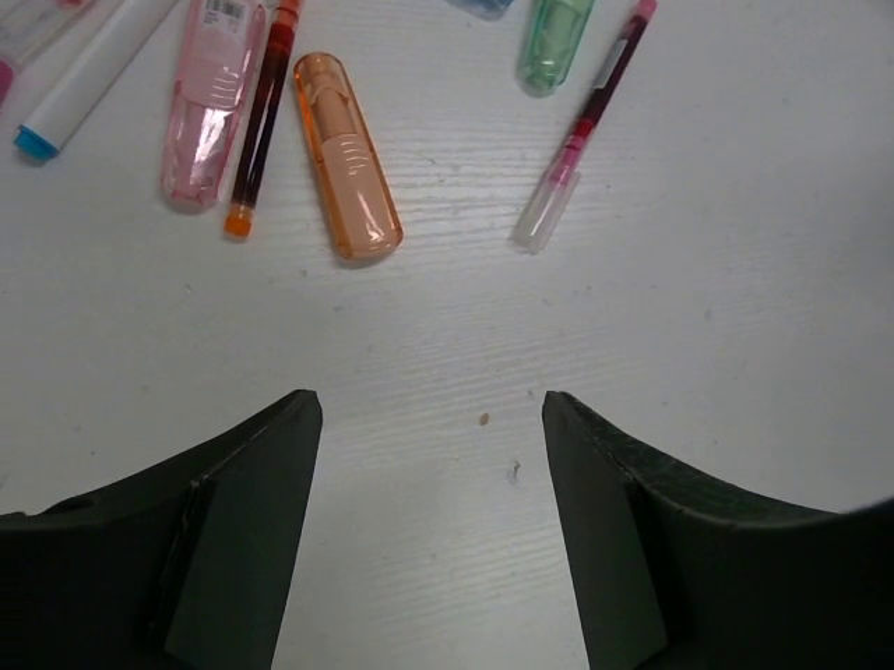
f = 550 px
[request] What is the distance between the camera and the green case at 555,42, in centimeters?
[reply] 24.5 cm.
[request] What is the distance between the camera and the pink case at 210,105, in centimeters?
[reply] 20.3 cm.
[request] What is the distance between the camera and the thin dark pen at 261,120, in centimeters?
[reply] 21.2 cm.
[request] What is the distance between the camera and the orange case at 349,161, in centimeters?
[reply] 21.5 cm.
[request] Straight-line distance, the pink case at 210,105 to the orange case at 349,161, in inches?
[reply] 2.1 in.
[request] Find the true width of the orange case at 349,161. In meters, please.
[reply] 0.025 m.
